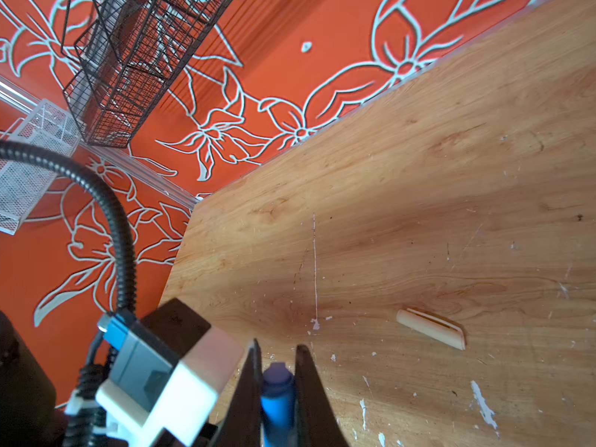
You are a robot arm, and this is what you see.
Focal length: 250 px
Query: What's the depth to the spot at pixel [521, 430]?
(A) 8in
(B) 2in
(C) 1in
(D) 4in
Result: A
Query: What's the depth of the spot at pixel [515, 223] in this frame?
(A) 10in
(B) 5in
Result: A
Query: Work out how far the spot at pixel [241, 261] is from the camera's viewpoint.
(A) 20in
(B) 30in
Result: A
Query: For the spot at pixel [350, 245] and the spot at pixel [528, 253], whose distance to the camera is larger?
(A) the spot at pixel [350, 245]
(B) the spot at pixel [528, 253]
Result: A
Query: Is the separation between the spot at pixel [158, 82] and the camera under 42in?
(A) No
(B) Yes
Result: B
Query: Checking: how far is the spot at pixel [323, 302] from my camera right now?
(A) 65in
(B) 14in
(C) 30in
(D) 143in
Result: B
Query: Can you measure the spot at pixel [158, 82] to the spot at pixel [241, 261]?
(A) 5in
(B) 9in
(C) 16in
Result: C
